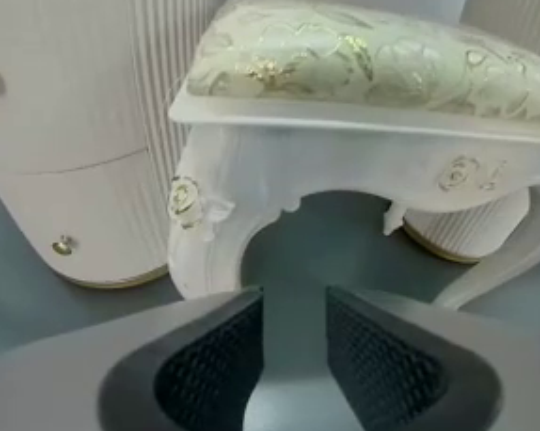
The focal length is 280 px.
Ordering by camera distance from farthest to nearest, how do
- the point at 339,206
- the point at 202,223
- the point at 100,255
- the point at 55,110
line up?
the point at 339,206, the point at 100,255, the point at 55,110, the point at 202,223

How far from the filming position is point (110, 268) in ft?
1.33

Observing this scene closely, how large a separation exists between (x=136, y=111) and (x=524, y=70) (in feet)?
1.04

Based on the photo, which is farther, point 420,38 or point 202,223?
point 202,223

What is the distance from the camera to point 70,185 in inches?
11.11

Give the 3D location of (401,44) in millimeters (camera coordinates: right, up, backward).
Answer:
(59, 75, -103)

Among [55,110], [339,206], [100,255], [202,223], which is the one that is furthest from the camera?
[339,206]

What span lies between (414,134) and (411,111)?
1.2 centimetres

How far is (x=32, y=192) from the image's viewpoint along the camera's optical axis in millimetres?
277

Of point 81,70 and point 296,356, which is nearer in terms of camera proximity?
point 81,70

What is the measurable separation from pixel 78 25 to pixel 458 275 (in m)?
0.70

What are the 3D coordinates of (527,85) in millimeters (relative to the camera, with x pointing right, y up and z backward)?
(143, 65, -109)

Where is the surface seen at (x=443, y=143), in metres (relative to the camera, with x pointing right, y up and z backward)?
(0.092, 0.035, -0.131)

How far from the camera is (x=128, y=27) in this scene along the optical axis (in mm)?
200

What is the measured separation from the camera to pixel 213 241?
0.537ft

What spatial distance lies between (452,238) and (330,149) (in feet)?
1.61

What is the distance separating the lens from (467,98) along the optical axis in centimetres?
11.1

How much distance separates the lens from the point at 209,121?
0.11m

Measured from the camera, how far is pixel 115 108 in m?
0.24

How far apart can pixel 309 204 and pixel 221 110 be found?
485 mm

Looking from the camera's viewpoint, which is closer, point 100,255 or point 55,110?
point 55,110

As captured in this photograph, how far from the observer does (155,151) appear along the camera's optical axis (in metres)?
0.30

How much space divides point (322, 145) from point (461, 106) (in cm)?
7.4
